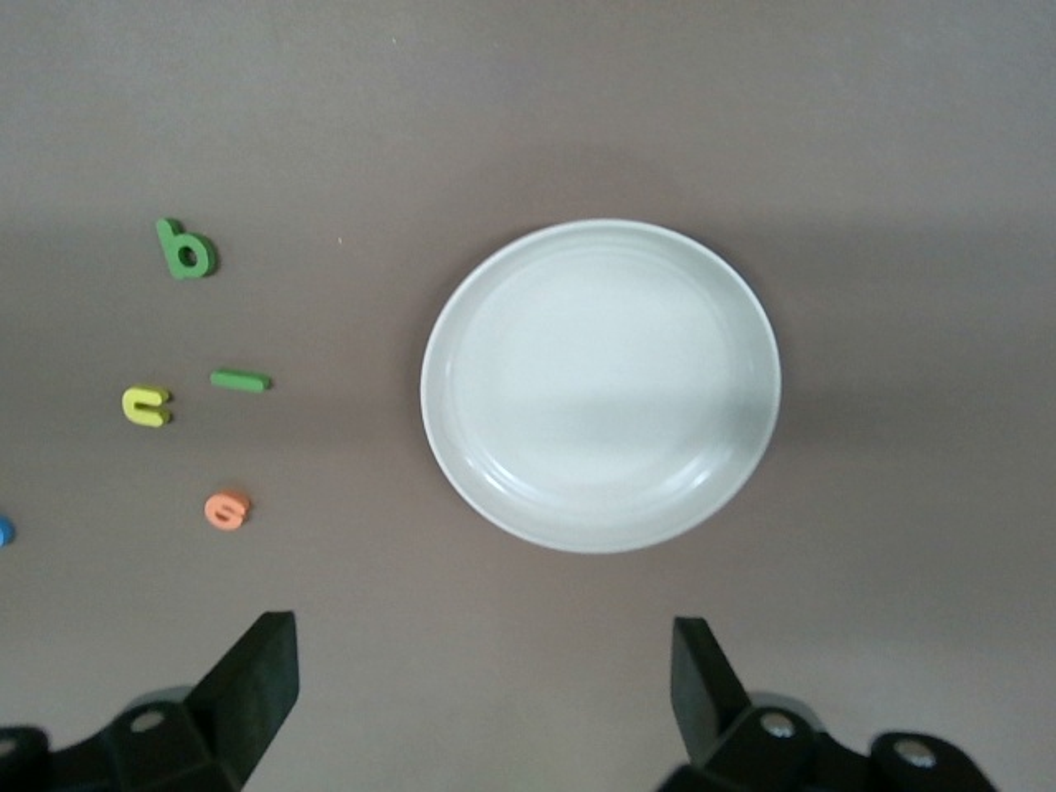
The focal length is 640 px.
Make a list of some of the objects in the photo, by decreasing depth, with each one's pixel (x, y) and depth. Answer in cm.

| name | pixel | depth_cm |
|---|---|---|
| yellow letter | [141, 403] | 38.9 |
| green plastic stick | [246, 381] | 37.7 |
| white plate | [596, 385] | 37.4 |
| green letter b | [187, 254] | 35.4 |

